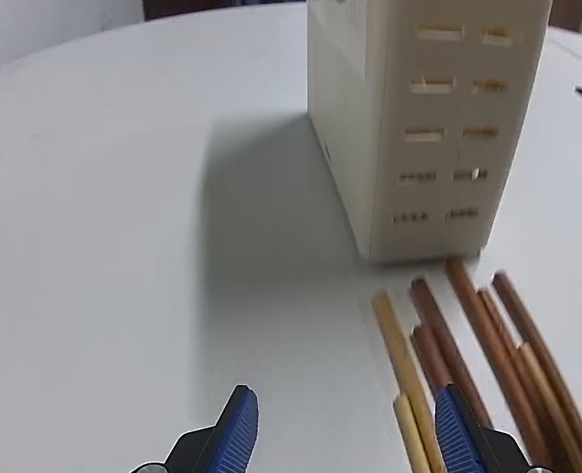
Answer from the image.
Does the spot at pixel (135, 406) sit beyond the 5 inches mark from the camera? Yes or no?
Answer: yes
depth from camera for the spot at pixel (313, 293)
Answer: 8.9 inches
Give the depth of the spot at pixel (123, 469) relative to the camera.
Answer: 6.2 inches
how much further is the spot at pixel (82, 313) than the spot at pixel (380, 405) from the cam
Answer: 1.9 inches
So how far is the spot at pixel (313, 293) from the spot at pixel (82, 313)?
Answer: 5.3 inches
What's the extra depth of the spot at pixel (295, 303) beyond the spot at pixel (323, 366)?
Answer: 1.2 inches
